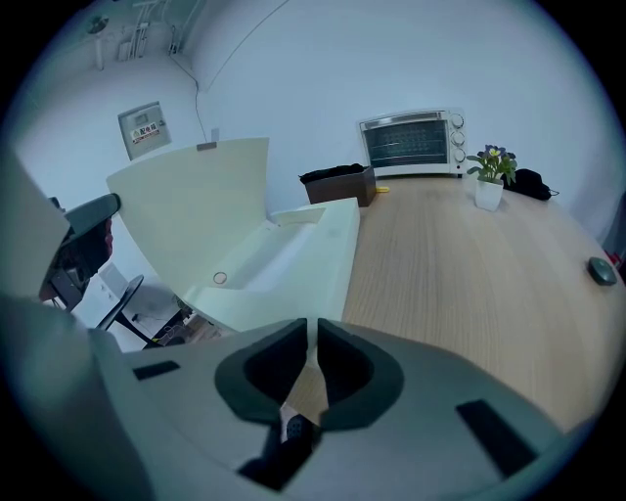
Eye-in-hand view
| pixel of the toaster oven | (412, 143) |
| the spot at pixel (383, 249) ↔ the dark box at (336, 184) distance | 25.3 cm |
